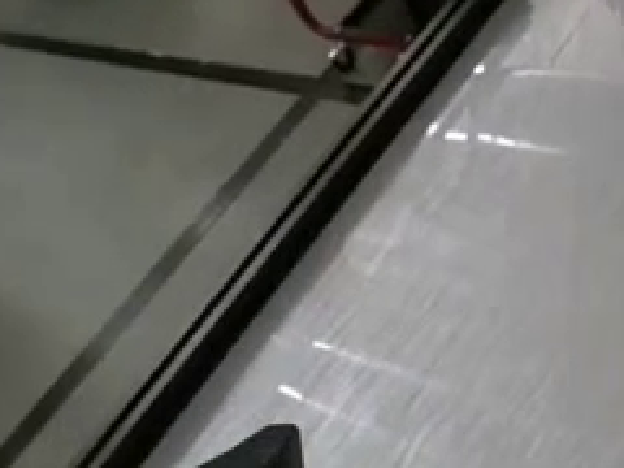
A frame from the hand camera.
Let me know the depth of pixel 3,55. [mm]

Its depth is about 3494 millimeters.

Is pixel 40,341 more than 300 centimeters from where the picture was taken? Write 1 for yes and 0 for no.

0

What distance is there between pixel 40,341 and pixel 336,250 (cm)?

Around 186.5 centimeters.

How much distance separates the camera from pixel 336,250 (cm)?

I'd estimate 45.6 centimeters.

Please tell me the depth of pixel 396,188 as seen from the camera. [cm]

46.6 centimeters, roughly.

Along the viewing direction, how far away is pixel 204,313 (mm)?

449 millimeters or so.

